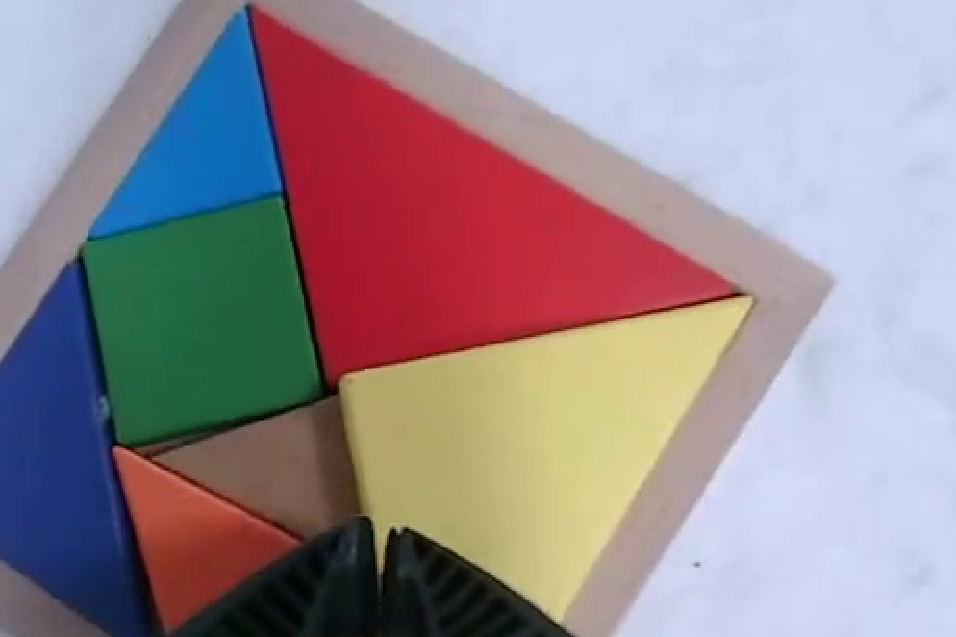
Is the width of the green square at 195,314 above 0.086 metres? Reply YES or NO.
NO
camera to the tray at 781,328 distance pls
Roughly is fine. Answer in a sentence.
From where the picture was taken, the tray at 781,328 is about 15 centimetres away.
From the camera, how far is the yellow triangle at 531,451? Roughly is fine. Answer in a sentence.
In this image, the depth of the yellow triangle at 531,451 is roughly 14 centimetres.
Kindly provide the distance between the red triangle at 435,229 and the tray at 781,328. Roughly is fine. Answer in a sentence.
In the real scene, the red triangle at 435,229 and the tray at 781,328 are separated by 6 centimetres, point to point.
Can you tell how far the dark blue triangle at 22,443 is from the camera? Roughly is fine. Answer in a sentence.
The z-distance from the camera to the dark blue triangle at 22,443 is 15 centimetres.
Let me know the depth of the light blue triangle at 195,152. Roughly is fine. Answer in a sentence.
The distance between the lens and the light blue triangle at 195,152 is 15 centimetres.
